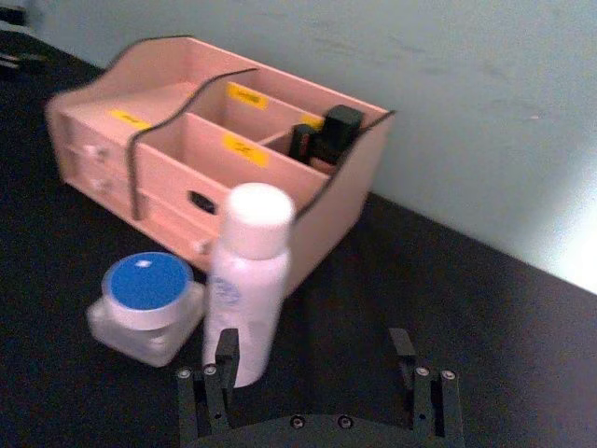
Q1. does the bottle at pixel (247, 279) sit further than 5 inches away from the lens
Return JSON.
A1. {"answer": true}

Q2. how far away is the surface at (242, 75) from the camera in this shot
[inches] No need to be exact. Return JSON.
A2. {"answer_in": 15}

Q3. Distance of the surface at (576, 243) from the lens, in inches? No need to be exact. Return JSON.
A3. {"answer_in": 16}

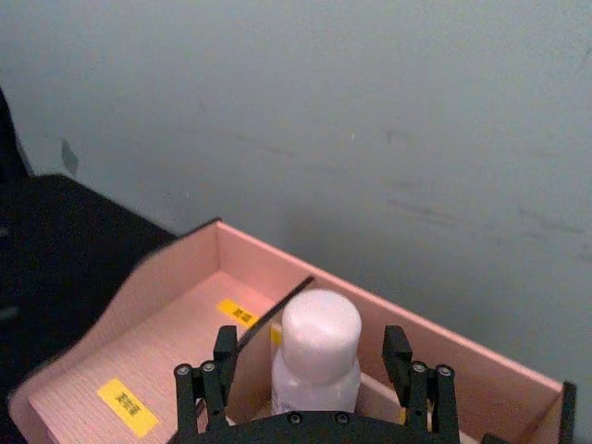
Q4. does the bottle at pixel (322, 324) sit further than 3 inches away from the lens
Return JSON.
A4. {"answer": true}

Q5. how far away is the surface at (46, 131) from the camera in this shot
[inches] No need to be exact. Return JSON.
A5. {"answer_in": 27}

Q6. Distance of the surface at (55, 398) from the lens, in inches? No need to be exact. Return JSON.
A6. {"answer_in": 9}

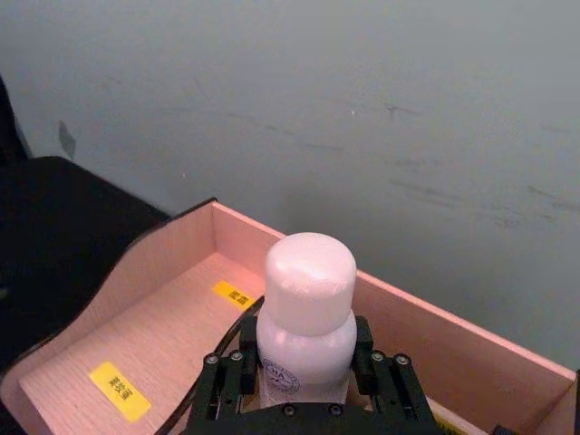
Q7. does the bottle at pixel (308, 303) sit further than 2.8 inches away from the lens
Return JSON.
A7. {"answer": true}

Q8. how far away is the surface at (53, 213) from the camera in this shot
[inches] No need to be exact. Return JSON.
A8. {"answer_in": 21}

Q9. Distance of the surface at (212, 396) from the lens, in inches? No need to be exact. Return JSON.
A9. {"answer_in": 5}

